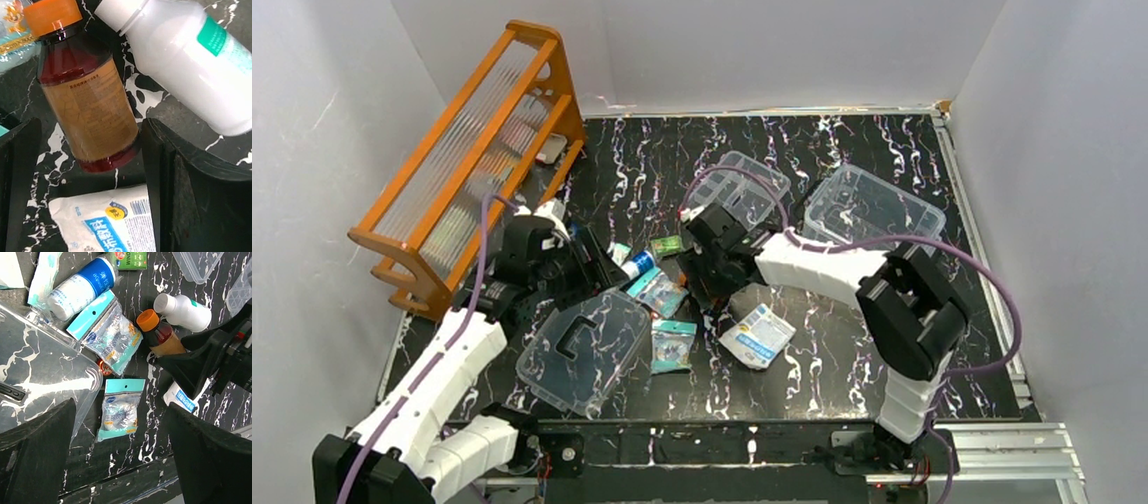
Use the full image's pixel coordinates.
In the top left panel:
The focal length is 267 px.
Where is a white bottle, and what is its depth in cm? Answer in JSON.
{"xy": [196, 65], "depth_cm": 12.6}
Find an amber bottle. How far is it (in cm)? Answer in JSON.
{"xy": [85, 104], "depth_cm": 13.7}
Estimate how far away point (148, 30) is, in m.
0.126
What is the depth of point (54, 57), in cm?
13.5
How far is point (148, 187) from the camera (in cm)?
12.3
